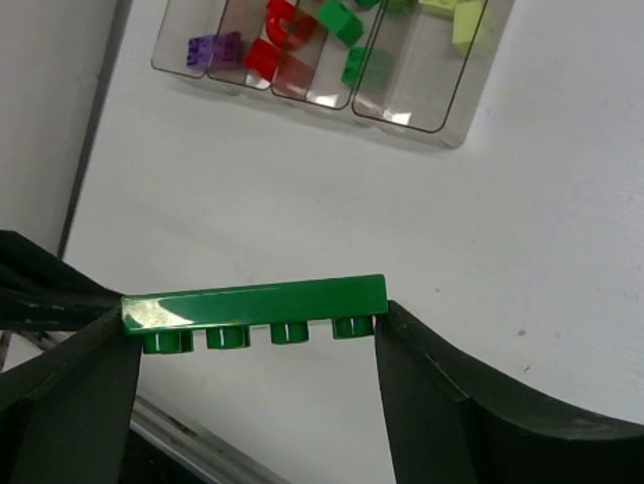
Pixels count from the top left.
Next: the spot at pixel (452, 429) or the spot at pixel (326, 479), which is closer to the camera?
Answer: the spot at pixel (452, 429)
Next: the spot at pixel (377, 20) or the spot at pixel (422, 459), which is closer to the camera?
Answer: the spot at pixel (422, 459)
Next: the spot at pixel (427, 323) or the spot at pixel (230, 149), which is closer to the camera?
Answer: the spot at pixel (427, 323)
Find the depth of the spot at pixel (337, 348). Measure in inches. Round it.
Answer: 19 inches
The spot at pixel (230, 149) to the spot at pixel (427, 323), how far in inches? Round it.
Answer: 10 inches
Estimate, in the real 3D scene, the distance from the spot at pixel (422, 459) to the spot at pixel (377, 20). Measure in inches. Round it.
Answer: 16 inches
